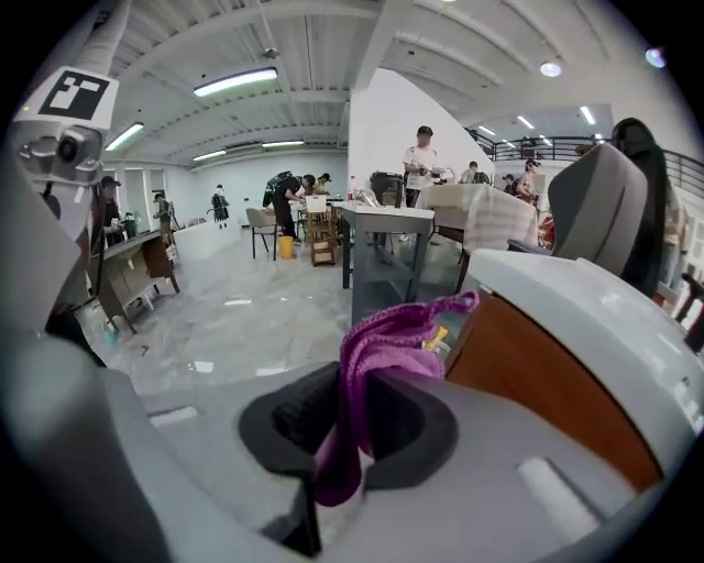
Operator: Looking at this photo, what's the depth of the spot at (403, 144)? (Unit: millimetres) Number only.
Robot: 2518
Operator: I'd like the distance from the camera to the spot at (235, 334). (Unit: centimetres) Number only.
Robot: 102.6
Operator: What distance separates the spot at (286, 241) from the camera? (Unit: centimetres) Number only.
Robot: 241.0
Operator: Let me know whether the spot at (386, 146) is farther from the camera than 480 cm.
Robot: No
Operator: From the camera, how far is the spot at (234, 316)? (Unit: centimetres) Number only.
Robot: 120.8
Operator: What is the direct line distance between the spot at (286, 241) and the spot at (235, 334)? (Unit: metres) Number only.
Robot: 1.712
